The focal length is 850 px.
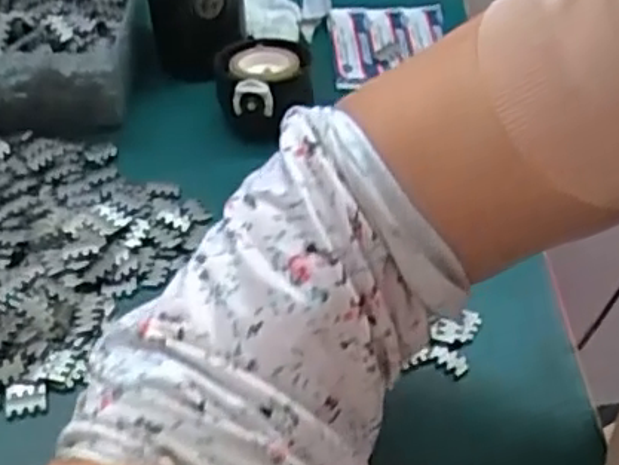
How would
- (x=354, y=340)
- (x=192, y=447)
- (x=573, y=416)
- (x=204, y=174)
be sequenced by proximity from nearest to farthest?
(x=192, y=447), (x=354, y=340), (x=573, y=416), (x=204, y=174)

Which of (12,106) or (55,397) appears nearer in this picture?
(55,397)

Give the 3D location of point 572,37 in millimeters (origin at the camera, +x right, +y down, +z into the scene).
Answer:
(79, -58, 260)

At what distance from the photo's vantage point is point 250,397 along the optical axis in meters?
0.279

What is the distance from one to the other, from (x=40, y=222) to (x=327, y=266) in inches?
10.54

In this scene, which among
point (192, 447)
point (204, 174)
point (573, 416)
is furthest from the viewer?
point (204, 174)

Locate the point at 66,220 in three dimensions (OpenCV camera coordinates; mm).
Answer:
(-142, -6, 503)

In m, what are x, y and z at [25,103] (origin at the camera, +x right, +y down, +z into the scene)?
(-0.181, -0.082, 0.557)

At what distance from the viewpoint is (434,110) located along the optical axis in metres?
0.289

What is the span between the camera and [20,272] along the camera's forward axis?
0.475 metres

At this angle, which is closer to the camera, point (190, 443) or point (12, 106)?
point (190, 443)

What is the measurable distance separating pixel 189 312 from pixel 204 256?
0.075 feet

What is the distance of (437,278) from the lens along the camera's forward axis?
31.2 centimetres

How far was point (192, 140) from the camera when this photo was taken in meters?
0.562

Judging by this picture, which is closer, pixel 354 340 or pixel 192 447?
pixel 192 447

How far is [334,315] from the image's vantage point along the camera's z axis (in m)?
0.290

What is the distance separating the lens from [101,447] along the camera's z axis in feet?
0.899

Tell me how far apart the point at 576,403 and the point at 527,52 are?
0.210 m

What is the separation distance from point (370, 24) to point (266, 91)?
14.7 cm

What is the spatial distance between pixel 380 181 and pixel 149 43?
15.71 inches

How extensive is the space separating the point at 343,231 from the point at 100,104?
0.314m

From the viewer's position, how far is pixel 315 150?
30.3cm

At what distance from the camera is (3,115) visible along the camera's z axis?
1.876 ft
